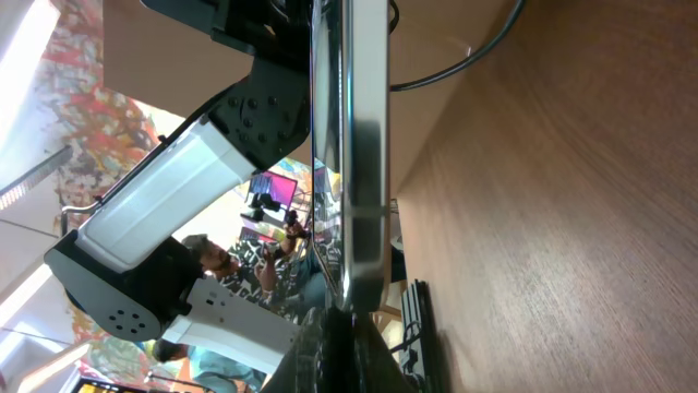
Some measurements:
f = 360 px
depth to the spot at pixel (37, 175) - 200.8 cm
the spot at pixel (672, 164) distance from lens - 28.3 cm
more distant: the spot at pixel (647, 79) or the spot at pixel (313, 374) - the spot at pixel (647, 79)
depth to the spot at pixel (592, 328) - 30.4 cm
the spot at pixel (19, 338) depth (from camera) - 260.6 cm
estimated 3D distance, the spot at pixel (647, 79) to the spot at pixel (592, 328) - 23.6 cm
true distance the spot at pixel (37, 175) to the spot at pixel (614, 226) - 263.0 cm
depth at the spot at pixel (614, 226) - 31.3 cm
